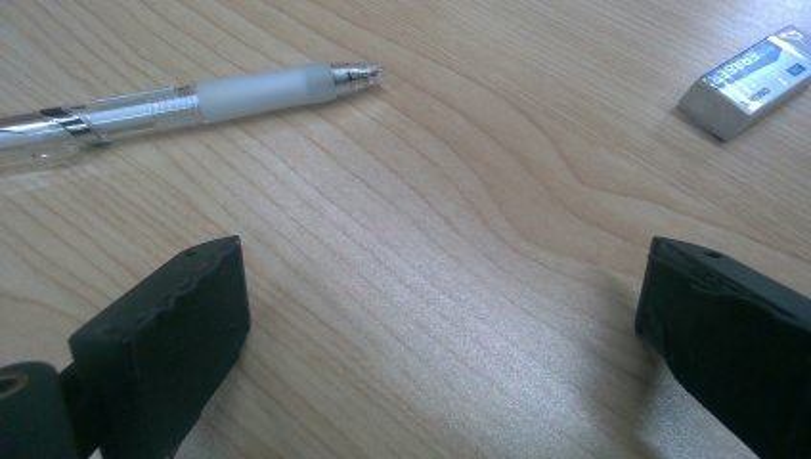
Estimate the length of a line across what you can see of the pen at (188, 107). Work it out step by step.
True size ~ 1.1 cm
Opposite edges: (184, 86), (192, 126)
Size in pixels = sqrt((192 - 184)**2 + (126 - 86)**2) = 41 px
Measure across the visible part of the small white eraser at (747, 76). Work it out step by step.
True size ~ 1.9 cm
Opposite edges: (734, 57), (769, 109)
Size in pixels = sqrt((769 - 734)**2 + (109 - 57)**2) = 63 px
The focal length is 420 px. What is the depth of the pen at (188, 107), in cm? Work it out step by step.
Distance from the camera = focal length * true size / size in pixels = 420 * 1.1 / 41 = 11.3 cm
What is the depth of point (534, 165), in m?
0.118
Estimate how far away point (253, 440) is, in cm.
8.7
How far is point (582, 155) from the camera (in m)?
0.120
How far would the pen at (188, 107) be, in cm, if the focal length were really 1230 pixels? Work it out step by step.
Distance from the camera = focal length * true size / size in pixels = 1230 * 1.1 / 41 = 33.0 cm
